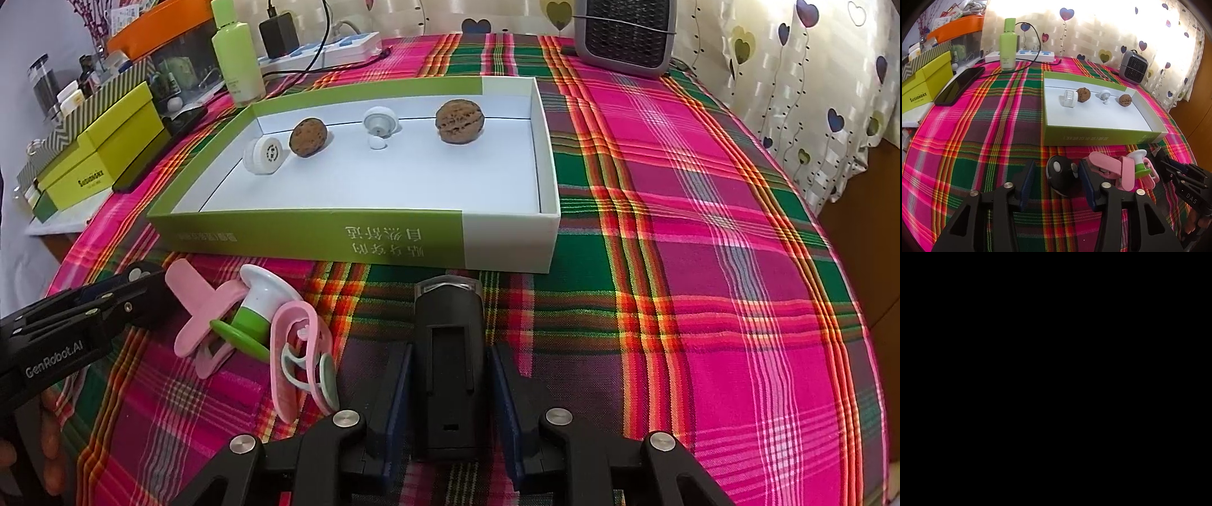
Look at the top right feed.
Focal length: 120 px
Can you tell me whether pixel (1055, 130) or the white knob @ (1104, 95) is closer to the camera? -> Pixel (1055, 130)
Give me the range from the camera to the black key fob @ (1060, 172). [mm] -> 105 mm
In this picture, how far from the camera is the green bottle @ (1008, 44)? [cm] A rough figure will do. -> 22 cm
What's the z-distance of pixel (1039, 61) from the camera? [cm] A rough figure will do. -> 35 cm
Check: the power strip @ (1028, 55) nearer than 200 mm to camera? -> No
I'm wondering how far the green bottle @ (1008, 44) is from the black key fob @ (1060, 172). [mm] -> 311 mm
